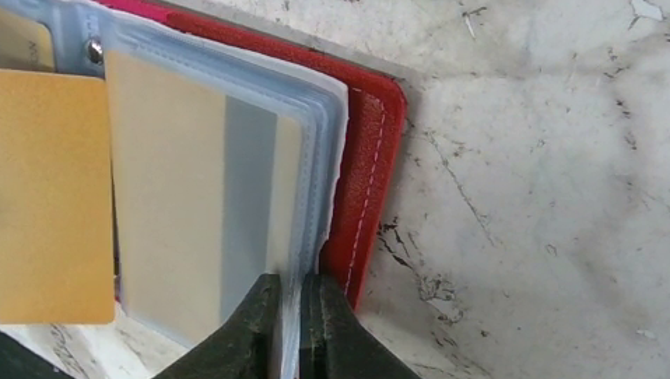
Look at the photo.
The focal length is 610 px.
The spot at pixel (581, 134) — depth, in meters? Its depth is about 0.113 m.
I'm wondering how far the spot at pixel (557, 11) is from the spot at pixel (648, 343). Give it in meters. Estimated: 0.068 m.
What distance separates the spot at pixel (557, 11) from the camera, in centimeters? 10.7 cm from the camera.
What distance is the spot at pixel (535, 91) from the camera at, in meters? 0.114 m.
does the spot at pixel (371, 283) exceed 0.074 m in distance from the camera Yes
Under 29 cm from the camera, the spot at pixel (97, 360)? Yes
